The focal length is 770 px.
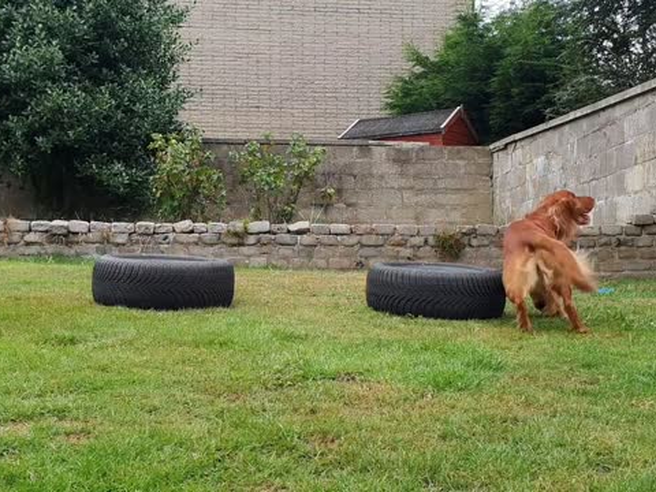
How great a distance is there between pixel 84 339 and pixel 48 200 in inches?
360

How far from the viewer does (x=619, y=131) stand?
9.73 m

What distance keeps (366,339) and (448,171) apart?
29.4 feet

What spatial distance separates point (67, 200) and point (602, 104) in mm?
8444

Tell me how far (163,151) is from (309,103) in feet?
24.8

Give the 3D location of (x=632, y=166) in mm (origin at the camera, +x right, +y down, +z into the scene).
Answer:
(3741, -984, 9529)

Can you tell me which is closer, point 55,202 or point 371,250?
point 371,250

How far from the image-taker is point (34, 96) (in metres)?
11.3

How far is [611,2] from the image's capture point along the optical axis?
594 inches

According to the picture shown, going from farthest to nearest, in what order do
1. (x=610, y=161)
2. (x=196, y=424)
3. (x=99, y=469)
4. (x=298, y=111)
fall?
1. (x=298, y=111)
2. (x=610, y=161)
3. (x=196, y=424)
4. (x=99, y=469)

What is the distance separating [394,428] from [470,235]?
295 inches

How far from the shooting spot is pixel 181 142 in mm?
11930

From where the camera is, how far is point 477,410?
2980 millimetres

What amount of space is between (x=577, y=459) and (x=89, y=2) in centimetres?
1110

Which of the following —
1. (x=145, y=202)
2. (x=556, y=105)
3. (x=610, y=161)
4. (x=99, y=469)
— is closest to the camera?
(x=99, y=469)

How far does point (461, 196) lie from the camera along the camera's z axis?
43.1ft

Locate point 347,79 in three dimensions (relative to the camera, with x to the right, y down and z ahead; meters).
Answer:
(0.48, -4.06, 18.82)

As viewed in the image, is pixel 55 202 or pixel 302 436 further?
pixel 55 202

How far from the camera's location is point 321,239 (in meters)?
10.2

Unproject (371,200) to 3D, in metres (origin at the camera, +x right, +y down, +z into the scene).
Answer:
(0.72, -0.77, 12.93)

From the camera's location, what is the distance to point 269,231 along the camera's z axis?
33.5ft

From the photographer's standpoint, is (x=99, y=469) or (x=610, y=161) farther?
(x=610, y=161)

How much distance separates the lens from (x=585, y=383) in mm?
3508
